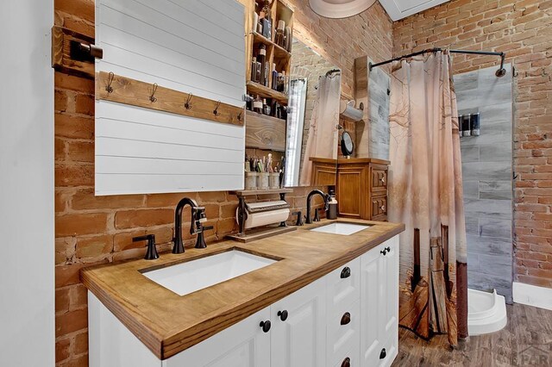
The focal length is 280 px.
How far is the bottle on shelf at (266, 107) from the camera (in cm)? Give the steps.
Edge pixels: (266, 98), (266, 114)
Physical span ~ 9.6 cm
Apparent span = 114 - 98 = 16 px
Distance = focal length * physical span / apparent span = 280 * 9.6 / 16 = 168.0 cm
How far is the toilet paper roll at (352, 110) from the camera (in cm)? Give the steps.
Edge pixels: (340, 112), (363, 112)
Physical span ~ 20.8 cm
Apparent span = 363 - 340 = 23 px
Distance = focal length * physical span / apparent span = 280 * 20.8 / 23 = 253.2 cm
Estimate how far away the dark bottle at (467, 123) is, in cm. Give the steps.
Edge pixels: (466, 114), (466, 136)
Physical span ~ 24.3 cm
Apparent span = 136 - 114 = 22 px
Distance = focal length * physical span / apparent span = 280 * 24.3 / 22 = 309.3 cm
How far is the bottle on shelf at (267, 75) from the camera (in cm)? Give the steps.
Edge pixels: (267, 61), (267, 86)
Physical span ~ 14.7 cm
Apparent span = 86 - 61 = 25 px
Distance = focal length * physical span / apparent span = 280 * 14.7 / 25 = 164.6 cm
